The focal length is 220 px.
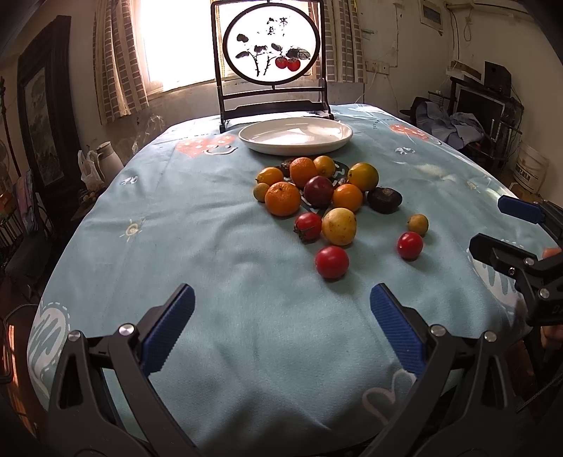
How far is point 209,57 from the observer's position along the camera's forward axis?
0.923 metres

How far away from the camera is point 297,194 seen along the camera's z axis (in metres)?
0.261

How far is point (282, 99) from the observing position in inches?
46.09

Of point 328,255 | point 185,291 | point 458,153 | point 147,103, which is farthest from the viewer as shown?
point 147,103

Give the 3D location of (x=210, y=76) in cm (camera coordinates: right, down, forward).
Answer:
(-40.9, -84.1, 98.8)

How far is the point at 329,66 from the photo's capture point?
0.890m

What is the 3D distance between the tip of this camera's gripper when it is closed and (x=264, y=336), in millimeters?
57

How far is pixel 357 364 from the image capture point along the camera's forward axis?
0.122m

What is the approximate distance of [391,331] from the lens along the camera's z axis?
8.1 cm

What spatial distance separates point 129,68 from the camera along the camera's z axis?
744 mm

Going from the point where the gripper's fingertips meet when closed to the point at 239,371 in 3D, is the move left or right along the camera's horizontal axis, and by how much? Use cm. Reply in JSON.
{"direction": "left", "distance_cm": 3.0}

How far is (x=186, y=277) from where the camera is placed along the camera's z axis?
0.650ft

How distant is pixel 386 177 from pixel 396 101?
1.340 m

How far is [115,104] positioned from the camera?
0.765 metres

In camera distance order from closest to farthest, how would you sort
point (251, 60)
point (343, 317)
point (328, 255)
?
point (343, 317) → point (328, 255) → point (251, 60)

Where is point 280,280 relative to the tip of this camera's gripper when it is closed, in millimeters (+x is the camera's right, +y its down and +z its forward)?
(-1, 18, 64)

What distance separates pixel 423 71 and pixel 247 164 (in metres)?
1.642

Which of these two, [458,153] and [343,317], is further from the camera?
[458,153]

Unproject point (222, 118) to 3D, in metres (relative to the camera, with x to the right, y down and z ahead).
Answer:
(-0.178, -0.317, 0.584)

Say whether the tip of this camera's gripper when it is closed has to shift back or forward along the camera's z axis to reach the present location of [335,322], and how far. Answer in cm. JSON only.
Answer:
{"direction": "forward", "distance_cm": 2.4}

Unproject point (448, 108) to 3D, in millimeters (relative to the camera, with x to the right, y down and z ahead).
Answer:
(1276, -881, 1106)

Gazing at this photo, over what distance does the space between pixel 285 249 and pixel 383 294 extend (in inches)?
5.45

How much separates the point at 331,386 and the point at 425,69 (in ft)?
6.121

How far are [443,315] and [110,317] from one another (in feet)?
1.028

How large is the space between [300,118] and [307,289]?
504mm

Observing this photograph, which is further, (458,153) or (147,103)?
(147,103)
